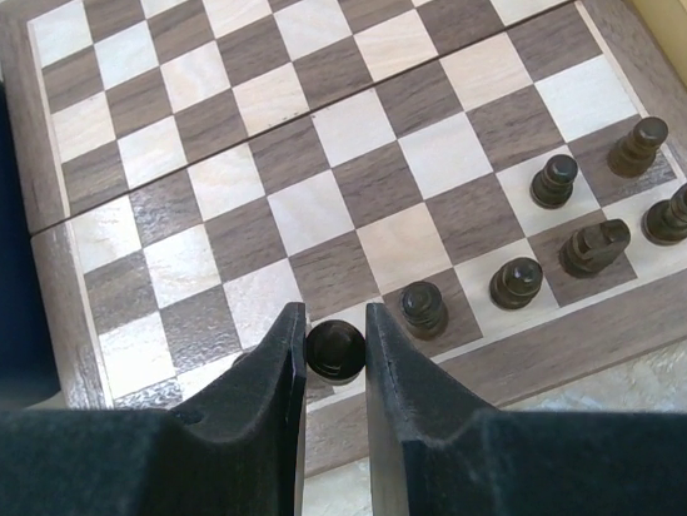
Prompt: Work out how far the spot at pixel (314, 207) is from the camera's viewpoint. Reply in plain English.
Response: Around 232 millimeters.

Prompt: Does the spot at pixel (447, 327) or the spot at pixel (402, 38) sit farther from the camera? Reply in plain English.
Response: The spot at pixel (402, 38) lies farther out.

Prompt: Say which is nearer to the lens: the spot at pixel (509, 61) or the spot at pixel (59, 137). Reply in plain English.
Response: That would be the spot at pixel (509, 61).

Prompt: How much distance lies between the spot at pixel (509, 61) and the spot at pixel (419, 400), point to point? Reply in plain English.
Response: Best guess: 191 millimeters.

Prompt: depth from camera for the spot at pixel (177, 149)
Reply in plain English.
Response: It's 252 millimeters away.

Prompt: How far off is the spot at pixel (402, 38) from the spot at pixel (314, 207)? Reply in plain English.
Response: That's roughly 86 millimeters.

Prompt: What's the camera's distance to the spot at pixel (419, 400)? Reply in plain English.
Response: I'd say 82 millimeters.

